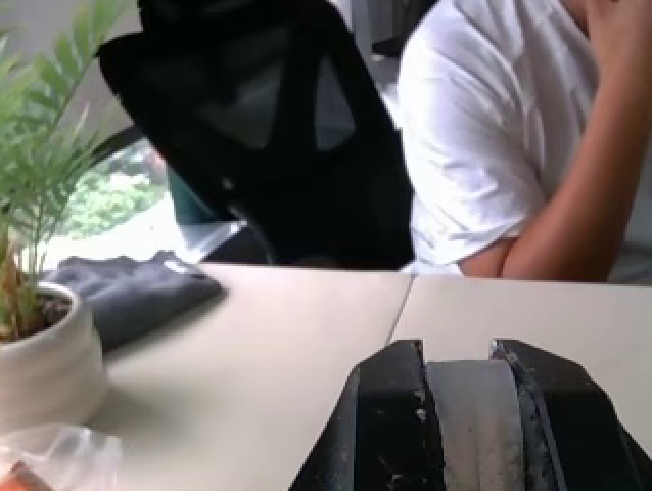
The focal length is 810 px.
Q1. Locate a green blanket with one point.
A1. Not in the image

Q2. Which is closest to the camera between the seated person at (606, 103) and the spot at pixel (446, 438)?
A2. spot at pixel (446, 438)

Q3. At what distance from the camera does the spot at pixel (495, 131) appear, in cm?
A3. 84.0

